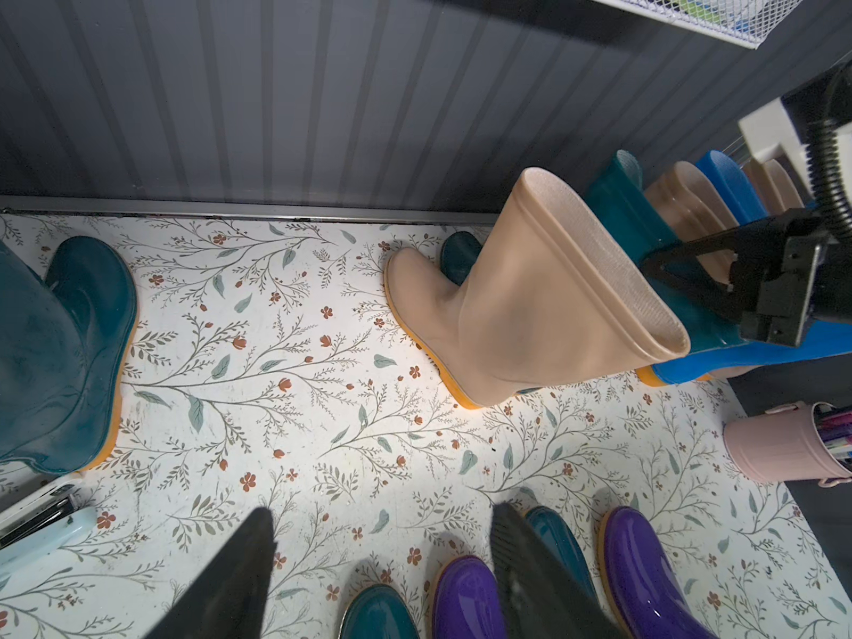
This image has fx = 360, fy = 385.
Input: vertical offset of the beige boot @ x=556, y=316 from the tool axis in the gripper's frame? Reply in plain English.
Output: The gripper's vertical error to the beige boot @ x=556, y=316, expressed in its own frame, is 48 mm down.
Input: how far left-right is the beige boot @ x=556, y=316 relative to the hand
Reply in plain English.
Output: I need to move sideways to line up with the beige boot @ x=556, y=316, and the move is 151 mm to the right.
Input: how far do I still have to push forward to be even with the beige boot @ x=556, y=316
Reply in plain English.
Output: Ignoring sideways offset, the beige boot @ x=556, y=316 is ahead of the fingertips along the gripper's pointing direction by 212 mm.
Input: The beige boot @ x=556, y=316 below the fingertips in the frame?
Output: No.
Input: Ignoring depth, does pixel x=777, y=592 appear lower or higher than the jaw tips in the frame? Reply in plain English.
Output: In the frame, pixel x=777, y=592 appears lower than the jaw tips.
